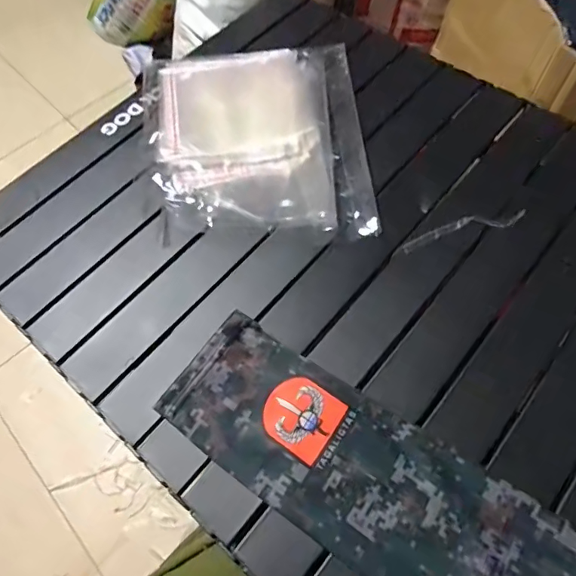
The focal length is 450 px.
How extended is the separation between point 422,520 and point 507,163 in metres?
0.399

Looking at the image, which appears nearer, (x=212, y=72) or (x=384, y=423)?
(x=384, y=423)

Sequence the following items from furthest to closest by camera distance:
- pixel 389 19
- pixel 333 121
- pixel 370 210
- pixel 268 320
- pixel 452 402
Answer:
1. pixel 389 19
2. pixel 333 121
3. pixel 370 210
4. pixel 268 320
5. pixel 452 402

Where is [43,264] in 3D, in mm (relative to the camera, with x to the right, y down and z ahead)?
(-262, -25, 485)

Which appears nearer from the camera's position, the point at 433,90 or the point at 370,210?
the point at 370,210

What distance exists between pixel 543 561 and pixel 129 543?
2.152 ft

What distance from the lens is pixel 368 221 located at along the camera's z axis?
0.485m

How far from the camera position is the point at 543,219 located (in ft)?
1.589

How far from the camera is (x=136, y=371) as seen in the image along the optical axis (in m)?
0.432

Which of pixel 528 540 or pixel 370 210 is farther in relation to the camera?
pixel 370 210

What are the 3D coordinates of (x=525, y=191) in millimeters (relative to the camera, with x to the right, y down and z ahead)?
(267, -109, 507)

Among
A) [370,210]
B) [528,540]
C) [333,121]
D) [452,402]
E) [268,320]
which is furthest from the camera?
[333,121]

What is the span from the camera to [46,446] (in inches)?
34.01

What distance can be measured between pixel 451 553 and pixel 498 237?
30.0 cm

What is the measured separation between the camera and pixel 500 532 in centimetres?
34.7

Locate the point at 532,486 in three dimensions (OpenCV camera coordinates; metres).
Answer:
(0.199, 0.162, 0.367)

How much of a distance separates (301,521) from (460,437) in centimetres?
15.0

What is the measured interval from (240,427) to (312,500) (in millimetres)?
83

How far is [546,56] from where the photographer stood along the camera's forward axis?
559mm

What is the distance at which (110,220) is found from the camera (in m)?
0.511

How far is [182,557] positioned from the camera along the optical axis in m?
0.436

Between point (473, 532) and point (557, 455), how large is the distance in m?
0.101

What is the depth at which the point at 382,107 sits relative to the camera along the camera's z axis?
56.0 centimetres
